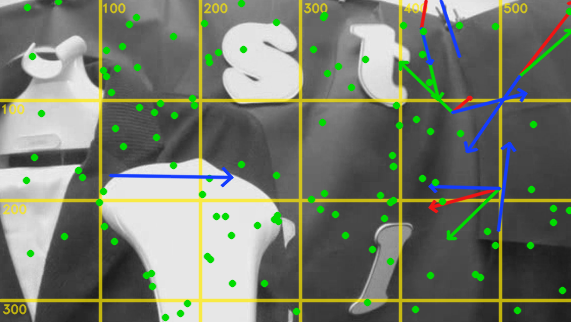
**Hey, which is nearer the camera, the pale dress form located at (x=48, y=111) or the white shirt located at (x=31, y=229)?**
the white shirt

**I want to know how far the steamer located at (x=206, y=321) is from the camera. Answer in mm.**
106 millimeters

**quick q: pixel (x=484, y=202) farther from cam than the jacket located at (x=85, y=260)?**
yes

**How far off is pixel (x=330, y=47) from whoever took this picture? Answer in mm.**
807 millimeters

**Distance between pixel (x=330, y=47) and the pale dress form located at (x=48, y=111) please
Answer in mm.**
707 millimeters

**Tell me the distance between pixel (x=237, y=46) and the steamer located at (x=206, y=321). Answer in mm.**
732 millimeters

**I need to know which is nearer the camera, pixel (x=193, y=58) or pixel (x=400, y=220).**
pixel (x=193, y=58)

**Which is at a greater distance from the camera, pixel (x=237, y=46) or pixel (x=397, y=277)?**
pixel (x=397, y=277)

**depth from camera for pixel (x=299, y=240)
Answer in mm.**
697 millimeters

